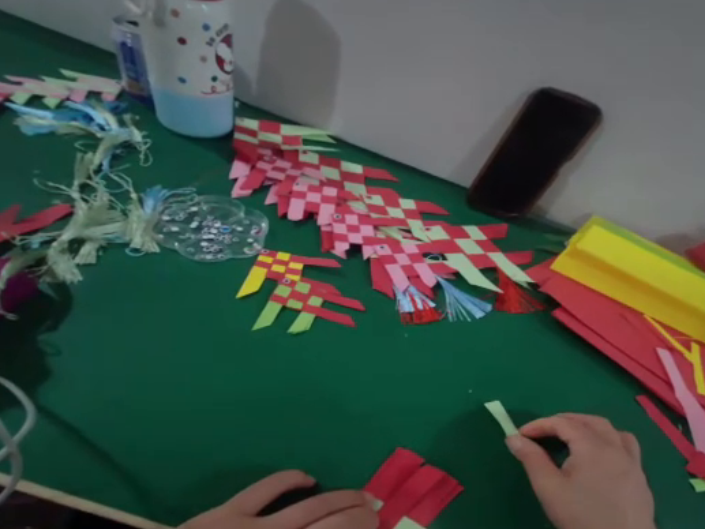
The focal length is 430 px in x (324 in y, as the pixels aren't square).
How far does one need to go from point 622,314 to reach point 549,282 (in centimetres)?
9.8

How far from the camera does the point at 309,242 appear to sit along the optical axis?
1.472 ft

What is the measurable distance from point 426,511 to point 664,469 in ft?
0.767

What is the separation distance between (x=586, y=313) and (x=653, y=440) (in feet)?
0.582

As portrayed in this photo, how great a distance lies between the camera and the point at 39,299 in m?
0.337

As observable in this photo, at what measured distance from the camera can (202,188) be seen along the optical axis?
0.478 m

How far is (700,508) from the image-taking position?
0.930 ft

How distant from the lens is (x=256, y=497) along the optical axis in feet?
0.727

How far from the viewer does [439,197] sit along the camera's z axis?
564mm

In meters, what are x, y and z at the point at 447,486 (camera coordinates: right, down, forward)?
(0.067, 0.202, 0.258)

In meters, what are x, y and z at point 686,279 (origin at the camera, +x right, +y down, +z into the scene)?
(0.359, 0.020, 0.434)

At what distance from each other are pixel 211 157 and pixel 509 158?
0.333m

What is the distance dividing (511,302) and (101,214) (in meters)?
0.398

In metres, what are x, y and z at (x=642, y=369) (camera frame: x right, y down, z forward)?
(0.296, 0.138, 0.391)

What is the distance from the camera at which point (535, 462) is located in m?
0.269

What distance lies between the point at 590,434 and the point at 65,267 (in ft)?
1.414

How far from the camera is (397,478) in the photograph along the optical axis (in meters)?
0.259

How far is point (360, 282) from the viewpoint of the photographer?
0.415m
